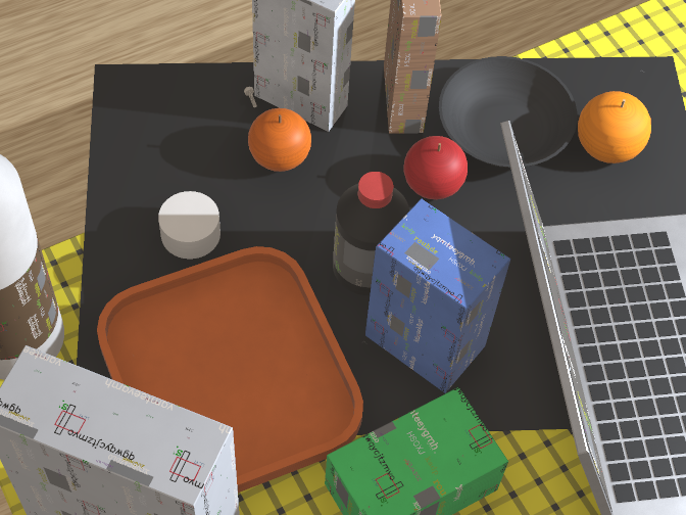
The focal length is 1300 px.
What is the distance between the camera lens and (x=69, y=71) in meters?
2.433

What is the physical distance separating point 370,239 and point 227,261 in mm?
152

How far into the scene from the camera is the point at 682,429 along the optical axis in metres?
1.145

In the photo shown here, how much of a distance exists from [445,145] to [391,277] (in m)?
0.210

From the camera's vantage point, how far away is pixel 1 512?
78.16 inches

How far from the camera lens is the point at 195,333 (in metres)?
1.185

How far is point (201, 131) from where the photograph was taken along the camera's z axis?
1.307 m

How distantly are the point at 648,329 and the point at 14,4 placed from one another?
1698 millimetres

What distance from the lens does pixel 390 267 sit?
1.069 m

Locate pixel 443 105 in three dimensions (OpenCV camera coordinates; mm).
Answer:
(101, -152, 1300)

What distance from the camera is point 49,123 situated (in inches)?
93.27

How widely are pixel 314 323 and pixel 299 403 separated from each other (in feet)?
0.267

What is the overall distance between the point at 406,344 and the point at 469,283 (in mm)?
127

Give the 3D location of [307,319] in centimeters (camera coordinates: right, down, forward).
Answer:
(-3.2, 5.7, 119.7)

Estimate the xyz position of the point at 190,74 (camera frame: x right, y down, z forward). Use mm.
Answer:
(-158, -190, 1344)

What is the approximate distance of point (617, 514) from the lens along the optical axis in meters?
1.103

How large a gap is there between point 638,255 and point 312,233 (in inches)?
12.23

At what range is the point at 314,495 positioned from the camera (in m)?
1.114
